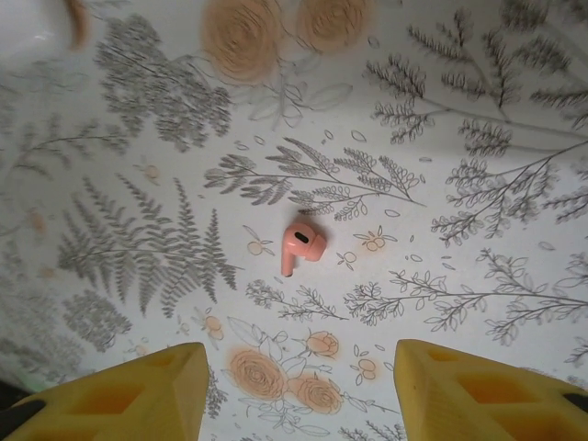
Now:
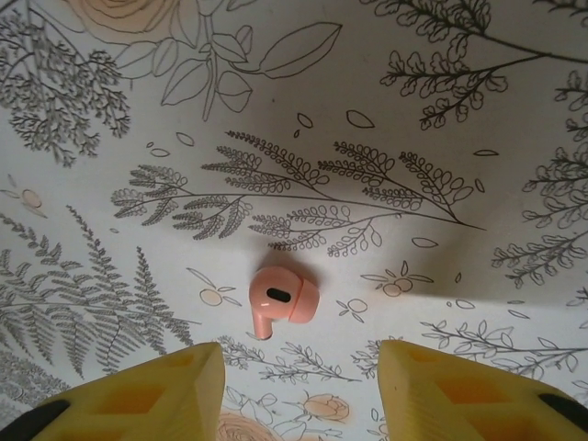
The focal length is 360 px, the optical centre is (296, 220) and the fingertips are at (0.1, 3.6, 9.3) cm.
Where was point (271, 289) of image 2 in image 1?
[297, 233]
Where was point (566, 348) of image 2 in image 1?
[478, 293]
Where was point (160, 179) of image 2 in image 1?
[238, 163]
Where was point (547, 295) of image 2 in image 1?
[464, 252]
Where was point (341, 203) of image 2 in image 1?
[344, 185]
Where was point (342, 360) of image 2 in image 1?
[337, 301]
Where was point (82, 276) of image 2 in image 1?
[169, 229]
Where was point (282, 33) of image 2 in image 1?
[321, 87]
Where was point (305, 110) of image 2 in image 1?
[329, 129]
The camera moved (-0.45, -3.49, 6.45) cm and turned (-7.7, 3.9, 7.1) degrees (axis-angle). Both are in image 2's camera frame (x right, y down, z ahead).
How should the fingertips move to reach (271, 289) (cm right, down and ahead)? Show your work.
In image 1: (297, 233)
Lens distortion: small
With the camera's turn undone = (297, 233) rotated by (7.7, -3.9, -7.1) degrees = (271, 186)
Parallax in y = 186 - 289 = -103 px
Pixels from centre = 186 - 220 = -34 px
Depth = (focal length * move down - pixels from centre * move ahead) / parallax = (360 * (-3.49) - (-34) * 6.45) / (-103) = (-1256.4 - (-219.3)) / (-103) = -1037.1 / (-103) = 10.1 cm
Right of the camera = (x - centre x) * depth / focal length = (271 - 296) * 10.1 / 360 = -0.7 cm
Down from the camera = (y - centre y) * depth / focal length = (289 - 220) * 10.1 / 360 = 1.9 cm
From the fingertips = (right, down, depth) - fingertips = (-0.7, 1.9, 10.1) - (0.1, 3.6, 9.3) = (-0.8, -1.7, 0.8) cm
Would closing now pinch that exact spot? maybe
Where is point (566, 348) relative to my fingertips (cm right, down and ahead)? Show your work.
In image 1: (478, 293)
Lens distortion: small
With the camera's turn undone = (478, 293) rotated by (7.7, -3.9, -7.1) degrees = (450, 222)
Parallax in y = 222 - 348 = -126 px
Pixels from centre = 222 - 220 = 2 px
Depth = (focal length * move down - pixels from centre * move ahead) / parallax = (360 * (-3.49) - 2 * 6.45) / (-126) = (-1256.4 - 12.9) / (-126) = -1269.3 / (-126) = 10.1 cm
Right of the camera ≈ 7.7 cm
Down from the camera ≈ 3.7 cm
From the fingertips = (right, down, depth) - fingertips = (7.7, 3.7, 10.1) - (0.1, 3.6, 9.3) = (7.6, 0.1, 0.8) cm
Would closing now pinch that exact spot? no
